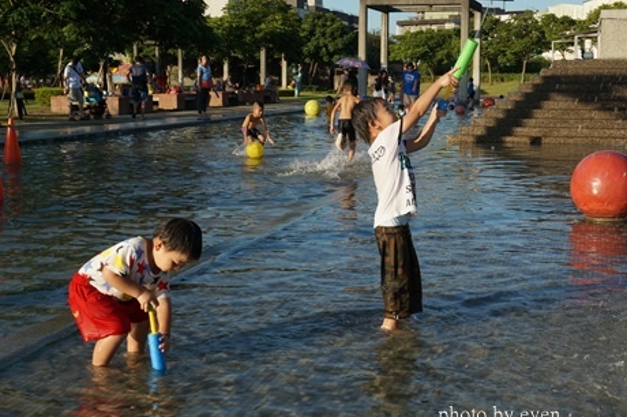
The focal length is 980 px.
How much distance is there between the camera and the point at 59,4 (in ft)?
99.1

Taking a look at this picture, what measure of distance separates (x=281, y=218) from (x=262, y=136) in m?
9.70

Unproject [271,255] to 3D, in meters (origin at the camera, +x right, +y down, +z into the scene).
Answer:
(-0.37, 0.42, 8.68)

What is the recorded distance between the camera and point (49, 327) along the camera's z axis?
19.9ft

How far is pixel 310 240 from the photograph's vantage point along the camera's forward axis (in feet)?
30.9

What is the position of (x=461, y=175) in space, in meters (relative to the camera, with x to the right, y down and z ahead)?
(2.38, -0.54, 15.78)

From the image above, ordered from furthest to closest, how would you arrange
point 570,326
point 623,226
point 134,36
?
point 134,36 > point 623,226 > point 570,326

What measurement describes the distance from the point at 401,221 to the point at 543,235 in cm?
390

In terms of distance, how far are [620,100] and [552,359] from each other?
19785mm

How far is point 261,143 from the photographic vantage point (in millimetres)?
18689

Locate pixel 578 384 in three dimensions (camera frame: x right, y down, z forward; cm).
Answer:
(136, 91, 502)

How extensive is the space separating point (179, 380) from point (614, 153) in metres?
6.98

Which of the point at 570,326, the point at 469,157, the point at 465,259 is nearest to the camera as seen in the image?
the point at 570,326

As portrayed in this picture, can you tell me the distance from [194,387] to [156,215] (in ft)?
20.4

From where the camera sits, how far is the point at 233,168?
16838 mm

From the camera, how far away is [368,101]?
20.8ft

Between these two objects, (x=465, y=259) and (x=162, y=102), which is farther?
(x=162, y=102)

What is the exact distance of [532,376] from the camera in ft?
17.0

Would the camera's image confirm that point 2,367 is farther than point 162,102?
No

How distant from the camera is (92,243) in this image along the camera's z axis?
9.30 meters

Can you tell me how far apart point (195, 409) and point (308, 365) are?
900mm

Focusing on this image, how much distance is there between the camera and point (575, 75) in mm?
25649

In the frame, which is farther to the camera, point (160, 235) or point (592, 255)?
point (592, 255)
